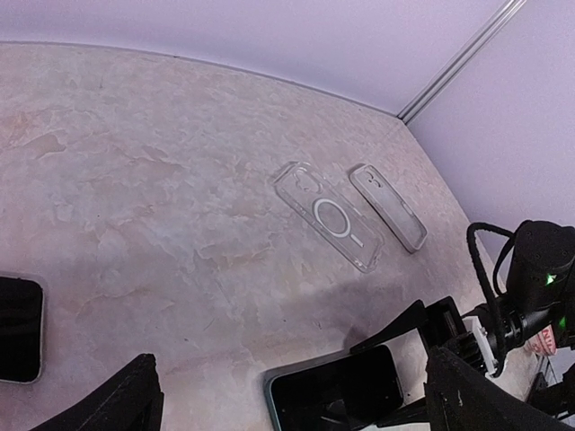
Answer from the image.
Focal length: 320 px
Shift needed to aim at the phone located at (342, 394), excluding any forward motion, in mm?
46 right / 158 down
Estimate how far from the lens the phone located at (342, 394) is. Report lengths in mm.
242
